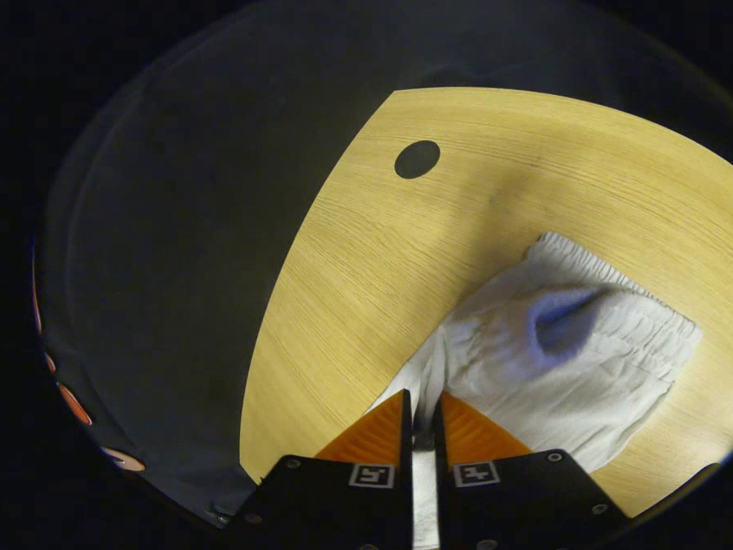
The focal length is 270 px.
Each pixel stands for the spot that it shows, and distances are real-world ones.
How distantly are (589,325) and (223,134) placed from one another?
407 millimetres

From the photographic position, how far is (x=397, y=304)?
0.229 meters

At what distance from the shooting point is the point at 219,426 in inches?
16.92

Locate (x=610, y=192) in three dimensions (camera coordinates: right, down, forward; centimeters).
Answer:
(18.2, -7.7, 12.2)

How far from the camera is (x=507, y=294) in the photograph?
16.0cm

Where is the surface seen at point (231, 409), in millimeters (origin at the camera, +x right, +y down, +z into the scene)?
(-299, 305, 420)

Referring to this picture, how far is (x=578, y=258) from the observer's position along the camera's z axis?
0.434 ft

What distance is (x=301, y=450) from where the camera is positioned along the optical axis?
0.932 ft

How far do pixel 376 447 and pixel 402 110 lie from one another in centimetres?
41.0

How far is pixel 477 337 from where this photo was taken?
0.160 metres

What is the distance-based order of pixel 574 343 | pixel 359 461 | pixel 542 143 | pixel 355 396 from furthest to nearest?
pixel 355 396
pixel 542 143
pixel 574 343
pixel 359 461

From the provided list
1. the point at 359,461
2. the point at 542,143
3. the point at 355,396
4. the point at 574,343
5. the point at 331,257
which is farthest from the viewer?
the point at 331,257

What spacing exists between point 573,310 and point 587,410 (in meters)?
0.078

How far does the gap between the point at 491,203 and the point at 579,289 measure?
10.8 centimetres

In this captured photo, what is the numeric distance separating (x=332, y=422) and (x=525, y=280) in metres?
0.261

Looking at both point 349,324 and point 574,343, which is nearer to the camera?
point 574,343

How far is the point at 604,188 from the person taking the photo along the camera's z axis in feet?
0.414

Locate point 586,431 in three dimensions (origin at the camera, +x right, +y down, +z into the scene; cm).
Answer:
(13.2, 11.4, 8.8)

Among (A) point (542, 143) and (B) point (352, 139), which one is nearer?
(A) point (542, 143)

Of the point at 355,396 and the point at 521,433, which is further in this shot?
the point at 355,396

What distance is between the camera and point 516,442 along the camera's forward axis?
0.229 feet

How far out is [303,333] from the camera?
31.2 cm

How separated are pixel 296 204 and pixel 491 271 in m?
0.283
